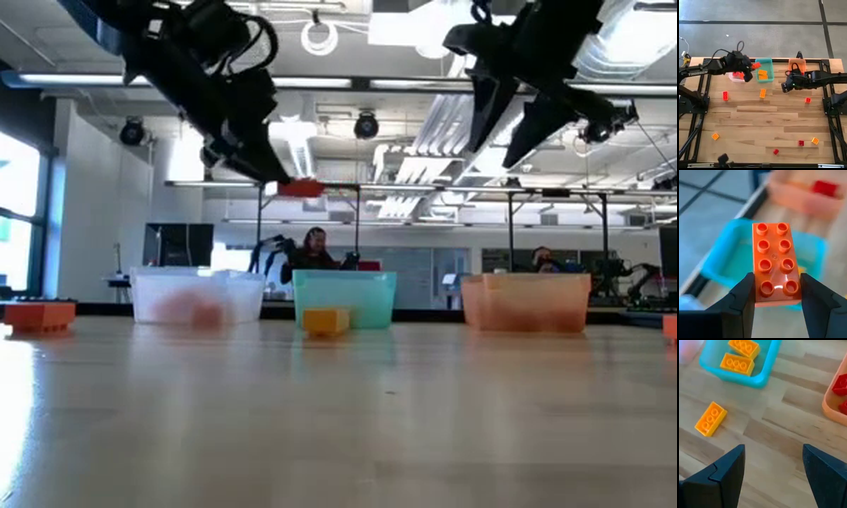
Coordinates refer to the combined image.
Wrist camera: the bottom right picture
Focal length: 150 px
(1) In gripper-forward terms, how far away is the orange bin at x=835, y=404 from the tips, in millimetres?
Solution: Still 179 millimetres.
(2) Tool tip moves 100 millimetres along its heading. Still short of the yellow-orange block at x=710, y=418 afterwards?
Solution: Yes.
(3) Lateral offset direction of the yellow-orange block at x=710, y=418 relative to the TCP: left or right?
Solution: Pretty sure it's left.
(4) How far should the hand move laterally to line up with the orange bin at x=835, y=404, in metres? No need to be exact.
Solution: Maybe 0.13 metres right.
